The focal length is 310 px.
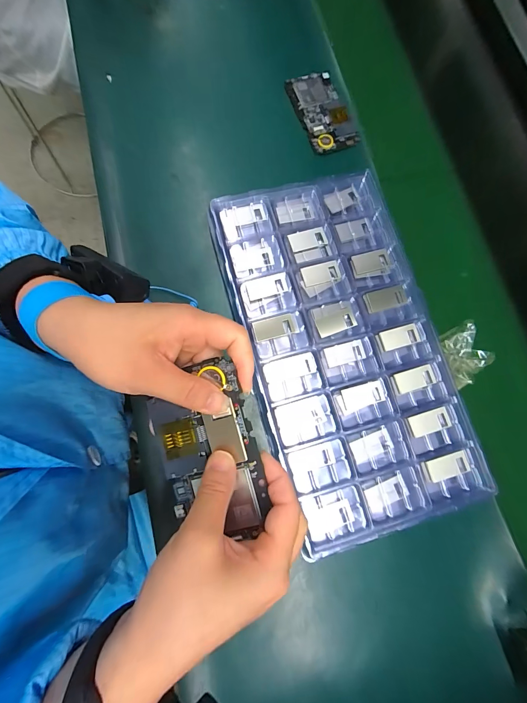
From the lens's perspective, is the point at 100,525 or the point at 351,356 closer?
the point at 100,525

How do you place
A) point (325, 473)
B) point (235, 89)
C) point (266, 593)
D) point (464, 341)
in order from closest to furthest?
point (266, 593), point (325, 473), point (464, 341), point (235, 89)

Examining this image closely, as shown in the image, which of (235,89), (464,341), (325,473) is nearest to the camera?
(325,473)

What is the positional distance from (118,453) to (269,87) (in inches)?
24.34

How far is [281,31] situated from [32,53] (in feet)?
1.768

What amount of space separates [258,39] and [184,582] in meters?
0.687

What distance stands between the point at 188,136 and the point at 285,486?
68.4 cm

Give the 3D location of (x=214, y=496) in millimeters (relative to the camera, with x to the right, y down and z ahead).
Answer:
(-29, 87, 184)

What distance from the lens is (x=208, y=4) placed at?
18.49 inches

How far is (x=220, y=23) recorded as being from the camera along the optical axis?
47.9cm

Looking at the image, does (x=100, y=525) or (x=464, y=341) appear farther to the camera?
(x=464, y=341)

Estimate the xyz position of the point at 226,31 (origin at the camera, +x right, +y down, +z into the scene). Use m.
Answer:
(-0.056, -0.491, 0.485)

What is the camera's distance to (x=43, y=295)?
204 mm

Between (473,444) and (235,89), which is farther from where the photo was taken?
(235,89)

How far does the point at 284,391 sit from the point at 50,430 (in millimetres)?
204

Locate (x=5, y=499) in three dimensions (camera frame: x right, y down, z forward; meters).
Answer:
(-0.148, 0.086, 0.179)

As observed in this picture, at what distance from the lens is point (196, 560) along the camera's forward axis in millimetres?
159

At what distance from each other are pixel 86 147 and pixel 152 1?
2.870 ft

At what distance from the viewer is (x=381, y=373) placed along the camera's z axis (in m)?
0.332

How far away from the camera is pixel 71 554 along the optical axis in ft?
0.724

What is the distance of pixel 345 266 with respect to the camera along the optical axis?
35.8cm

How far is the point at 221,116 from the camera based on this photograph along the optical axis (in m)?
0.590

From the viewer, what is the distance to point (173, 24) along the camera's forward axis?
483mm
